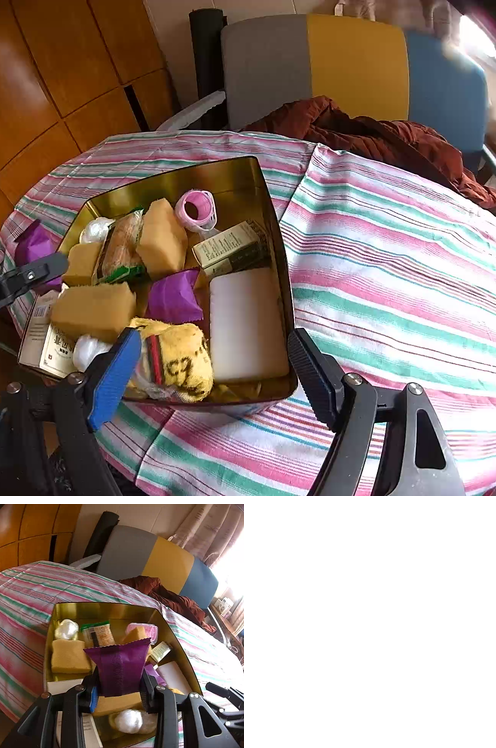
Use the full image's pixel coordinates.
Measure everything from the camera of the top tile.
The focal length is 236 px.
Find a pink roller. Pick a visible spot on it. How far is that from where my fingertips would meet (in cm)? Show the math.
Where the fingertips would meet: pixel (215, 331), depth ≈ 12.9 cm
Pink roller: pixel (196, 210), depth ≈ 24.0 cm
Forward = object depth - fingertip depth = 24.0 - 12.9 = 11.1 cm
Right of the fingertips ≈ -1.9 cm
Down from the fingertips ≈ -9.6 cm
Total distance = √(forward² + right² + down²) = √(11.1² + (-1.9)² + (-9.6)²) = 14.8 cm
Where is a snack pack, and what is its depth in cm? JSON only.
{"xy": [121, 244], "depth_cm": 24.3}
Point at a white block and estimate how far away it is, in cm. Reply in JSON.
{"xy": [245, 324], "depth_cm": 17.9}
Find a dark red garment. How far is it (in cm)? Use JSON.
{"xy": [386, 133], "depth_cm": 34.0}
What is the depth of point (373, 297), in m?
0.189
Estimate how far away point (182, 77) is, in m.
1.063
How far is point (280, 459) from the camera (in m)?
0.128
